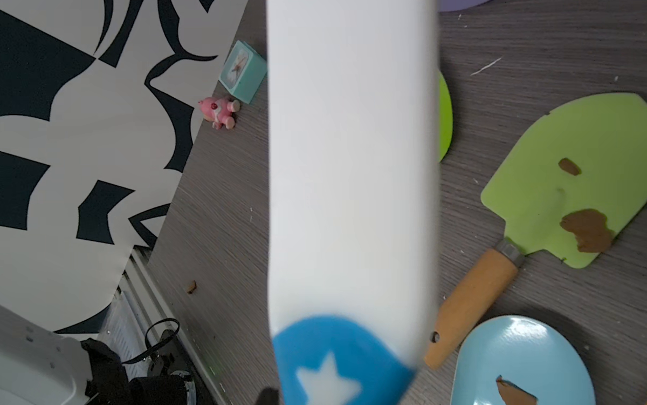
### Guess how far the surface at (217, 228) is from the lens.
49 centimetres

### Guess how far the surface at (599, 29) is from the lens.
23 centimetres

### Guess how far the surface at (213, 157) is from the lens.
54 centimetres

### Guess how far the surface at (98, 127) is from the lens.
54 centimetres

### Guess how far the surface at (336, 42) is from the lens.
6 centimetres

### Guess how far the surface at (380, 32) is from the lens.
6 centimetres

